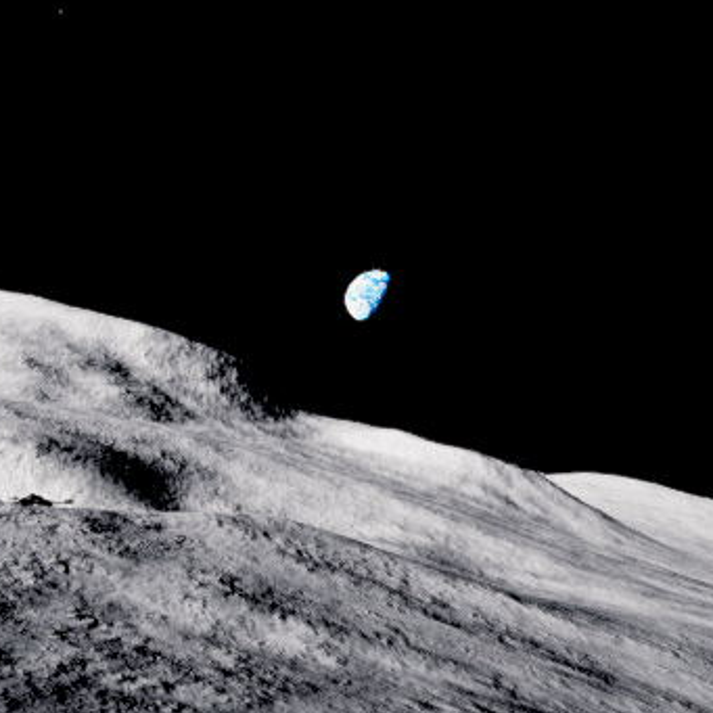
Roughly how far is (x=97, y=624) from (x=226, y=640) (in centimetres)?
537

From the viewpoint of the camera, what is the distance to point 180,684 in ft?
61.6

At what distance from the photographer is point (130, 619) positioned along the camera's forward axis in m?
28.2

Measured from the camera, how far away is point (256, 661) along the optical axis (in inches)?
977

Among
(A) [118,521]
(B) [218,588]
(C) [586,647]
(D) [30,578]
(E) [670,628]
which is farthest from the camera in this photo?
(E) [670,628]

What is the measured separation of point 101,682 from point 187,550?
31.9 m

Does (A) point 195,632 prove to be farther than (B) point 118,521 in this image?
No

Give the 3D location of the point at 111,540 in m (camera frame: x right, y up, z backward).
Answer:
(-16.19, -12.77, -45.92)

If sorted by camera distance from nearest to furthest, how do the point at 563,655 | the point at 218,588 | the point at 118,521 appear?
the point at 218,588, the point at 563,655, the point at 118,521

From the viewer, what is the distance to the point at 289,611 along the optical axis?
3668 centimetres

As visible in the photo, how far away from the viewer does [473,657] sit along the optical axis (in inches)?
1410

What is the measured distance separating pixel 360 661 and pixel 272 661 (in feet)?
17.9

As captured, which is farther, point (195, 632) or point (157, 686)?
point (195, 632)

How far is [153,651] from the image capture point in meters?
23.6

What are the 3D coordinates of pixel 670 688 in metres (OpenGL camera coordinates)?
(20.01, -21.43, -40.45)

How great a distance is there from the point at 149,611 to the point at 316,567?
24.9 m

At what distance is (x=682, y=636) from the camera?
65.4 meters

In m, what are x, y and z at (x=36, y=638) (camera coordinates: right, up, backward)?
(-10.11, -9.22, -21.95)

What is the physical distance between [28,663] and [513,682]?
22677 millimetres

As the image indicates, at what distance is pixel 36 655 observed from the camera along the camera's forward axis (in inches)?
766

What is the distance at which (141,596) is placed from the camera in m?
32.6

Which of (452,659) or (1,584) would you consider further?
(452,659)

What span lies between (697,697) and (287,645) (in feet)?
90.9
